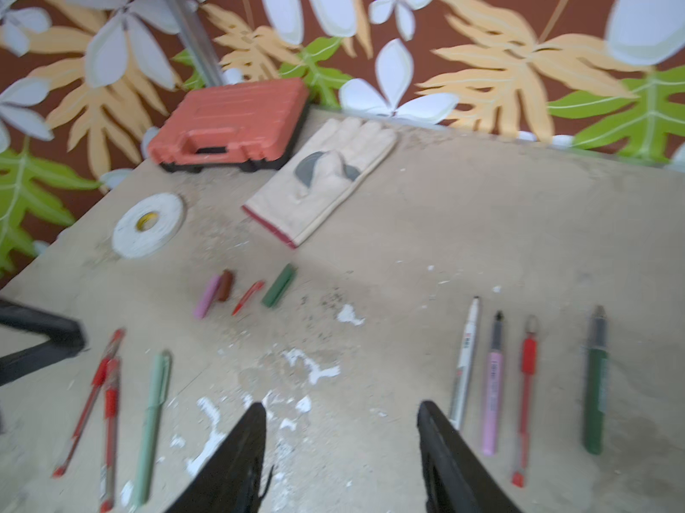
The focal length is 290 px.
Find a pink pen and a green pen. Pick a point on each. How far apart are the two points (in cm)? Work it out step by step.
Pink pen: at (495, 355), depth ≈ 27.0 cm
Green pen: at (598, 353), depth ≈ 25.5 cm
Gap in the image plane ≈ 8.3 cm
Depth gap = 27.0 - 25.5 = 1.5 cm
Total distance = sqrt(gap in the image plane^2 + depth gap^2) = sqrt(8.3^2 + 1.5^2) = 8.4 cm
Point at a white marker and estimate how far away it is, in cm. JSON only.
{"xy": [469, 334], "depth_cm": 28.6}
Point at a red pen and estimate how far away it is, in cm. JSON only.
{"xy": [115, 340], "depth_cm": 37.6}
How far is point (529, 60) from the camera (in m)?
0.372
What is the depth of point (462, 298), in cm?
31.5
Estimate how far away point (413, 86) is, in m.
0.480
